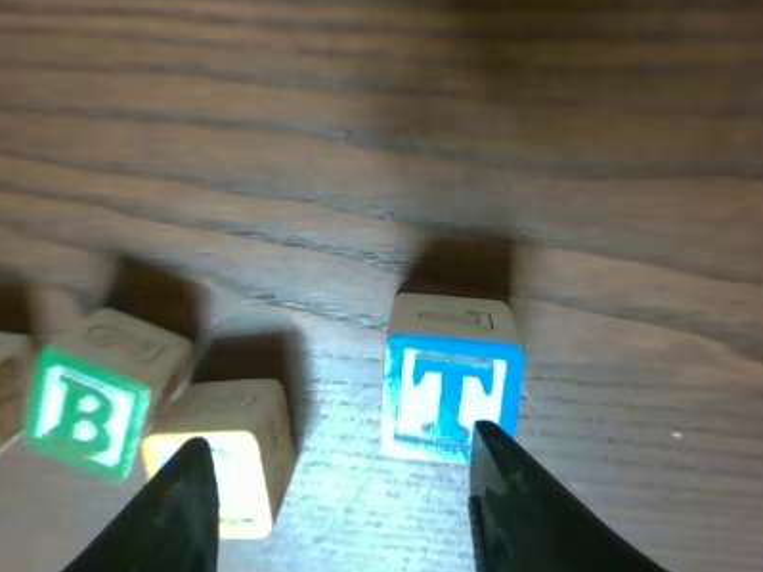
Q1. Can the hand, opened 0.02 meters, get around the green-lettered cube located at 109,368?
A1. no

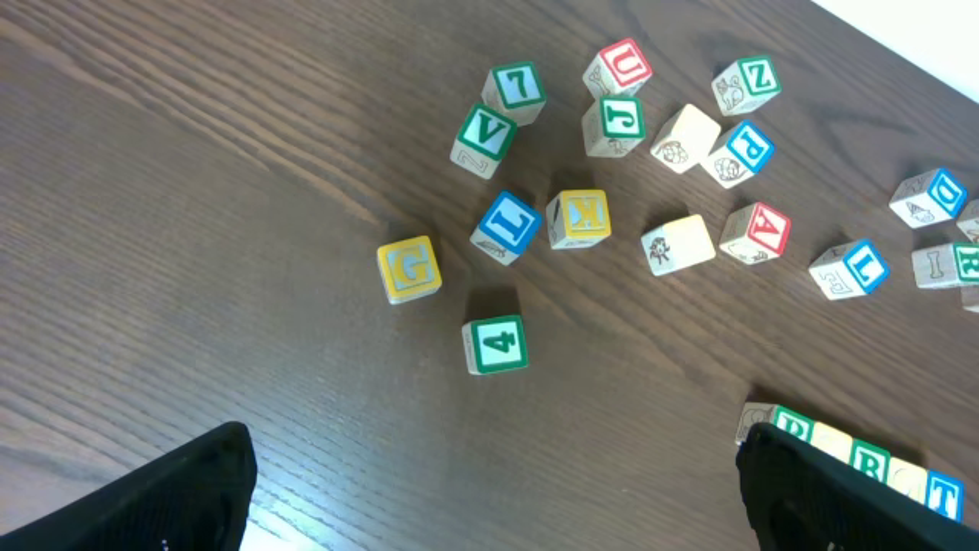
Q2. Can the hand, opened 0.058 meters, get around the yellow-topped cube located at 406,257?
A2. yes

